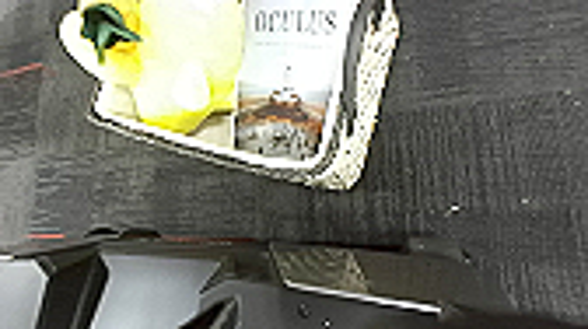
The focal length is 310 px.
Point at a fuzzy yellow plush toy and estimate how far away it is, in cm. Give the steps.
Location: (155, 47)
Edge pixels: (82, 66), (239, 66)
Size in the image = 239 − 82 = 157 px
Real size ≈ 20.7 cm
Distance from the camera = focal length × real size ÷ size in the image = 310 × 20.7 ÷ 157 = 40.9 cm
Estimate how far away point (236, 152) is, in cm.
36.8
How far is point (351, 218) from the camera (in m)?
0.478
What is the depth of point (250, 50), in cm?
46.0
